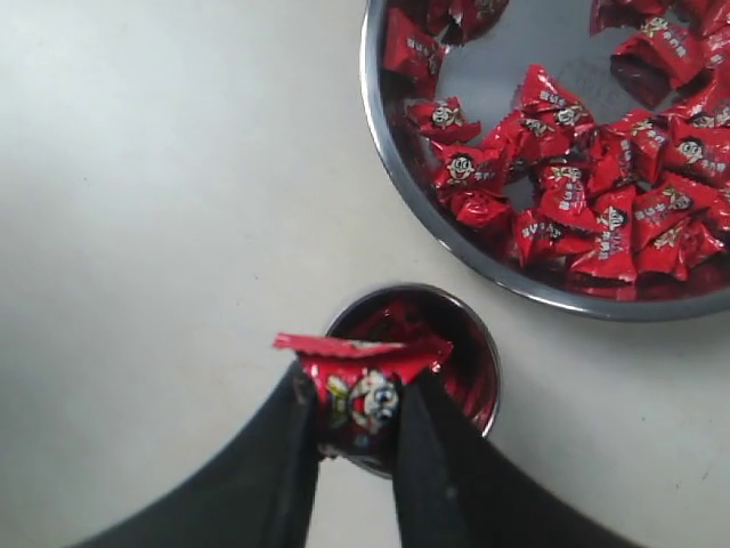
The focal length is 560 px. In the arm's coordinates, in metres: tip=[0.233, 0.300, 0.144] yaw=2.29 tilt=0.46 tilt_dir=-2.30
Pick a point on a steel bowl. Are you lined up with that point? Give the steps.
Steel bowl: pixel (513, 51)
Spot straight below the gripper: (360, 400)
Error right in the image ≈ 0.069 m
Error up in the image ≈ 0.152 m
Image right, in the arm's axes = (cos(yaw), sin(yaw)) = (cos(2.29), sin(2.29)) = (-0.659, 0.752)
Image up, in the arm's axes = (-sin(yaw), cos(yaw)) = (-0.752, -0.659)
Move = error right · image right + error up · image up = 0.069 · (-0.659, 0.752) + 0.152 · (-0.752, -0.659) = (-0.160, -0.048) m
New position = tip + move = (0.233, 0.300) + (-0.160, -0.048) = (0.073, 0.252) m
Length of the move = √((-0.160)² + (-0.048)²) = 0.167 m
Lined up (within 0.02 m)? 0.167 ≥ 0.02, so no
